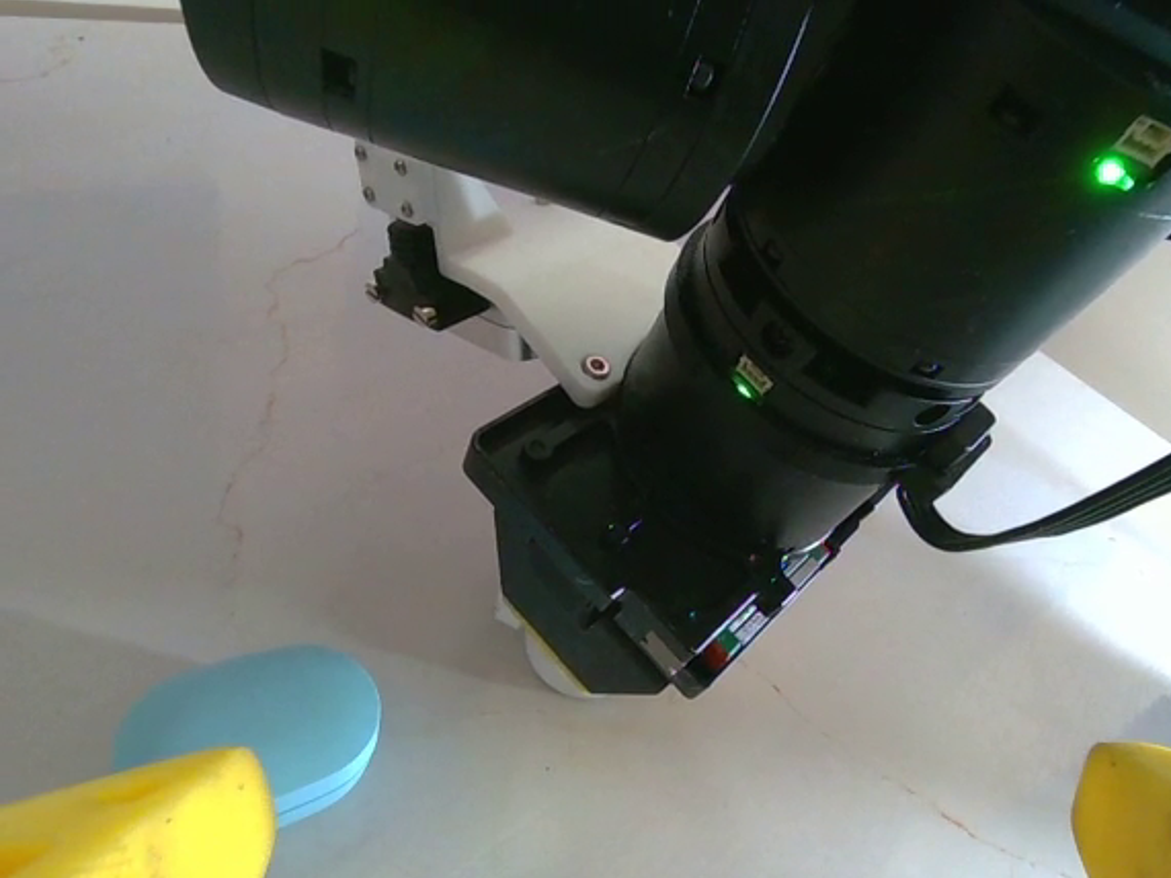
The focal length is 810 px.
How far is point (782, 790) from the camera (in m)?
0.263
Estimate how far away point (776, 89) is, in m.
0.086
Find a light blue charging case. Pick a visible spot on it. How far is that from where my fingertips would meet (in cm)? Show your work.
Where the fingertips would meet: pixel (670, 787), depth ≈ 9.4 cm
Light blue charging case: pixel (298, 704), depth ≈ 19.9 cm
Ahead = object depth − fingertip depth = 19.9 − 9.4 = 10.5 cm
Right of the fingertips ≈ -9.0 cm
Down from the fingertips ≈ 1.9 cm
Total distance = √(ahead² + right² + down²) = √(10.5² + (-9.0)² + 1.9²) = 14.0 cm
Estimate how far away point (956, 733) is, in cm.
30.8
